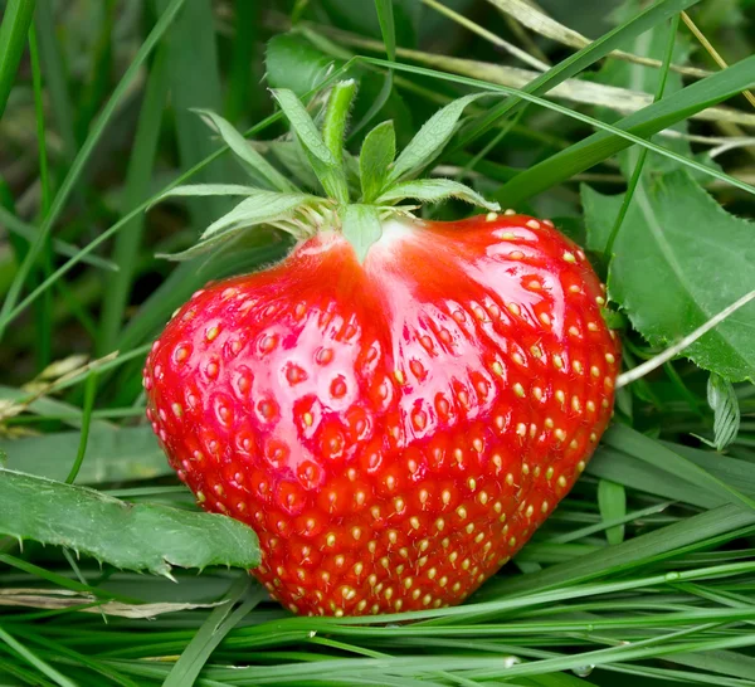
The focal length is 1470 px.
**Question:** Can you estimate how far the strawberry stem at (339, 123) is from the strawberry at (389, 396)? Give it in millimeters. Roughly is fine. Answer in a sentence.
**Answer:** The Euclidean distance from the strawberry at (389, 396) to the strawberry stem at (339, 123) measures 28 mm.

**Question:** Guess the length of the strawberry leaf at (251, 218). Give it in millimeters. Roughly is fine. Answer in a sentence.
**Answer:** The length of the strawberry leaf at (251, 218) is about 17 mm.

**Question:** The green calyx at (330, 174) — real length? Give it in millimeters. Roughly is fine. Answer in a sentence.
**Answer:** The actual length of the green calyx at (330, 174) is close to 35 mm.

**Question:** How broad is the strawberry at (389, 396)? Give it in millimeters. Roughly is fine. Answer in a sentence.
**Answer:** The width of the strawberry at (389, 396) is 45 mm.

**Question:** How wide is the strawberry stem at (339, 123) where the fingers would close on it? Give it in millimeters. Roughly is fine. Answer in a sentence.
**Answer:** To fit around the strawberry stem at (339, 123), the fingers should spread 2 mm.

